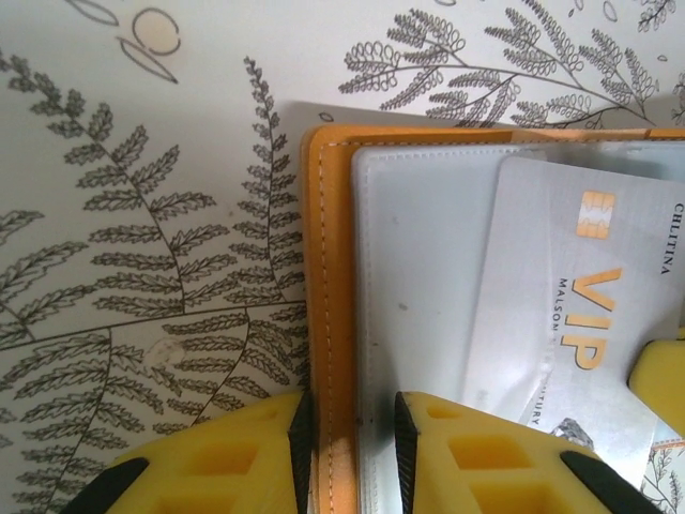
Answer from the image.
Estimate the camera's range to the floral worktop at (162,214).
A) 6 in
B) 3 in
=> B
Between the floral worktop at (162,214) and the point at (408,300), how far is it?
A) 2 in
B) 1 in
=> A
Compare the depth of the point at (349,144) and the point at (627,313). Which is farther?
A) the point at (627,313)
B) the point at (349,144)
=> A
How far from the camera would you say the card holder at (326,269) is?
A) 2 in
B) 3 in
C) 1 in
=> B
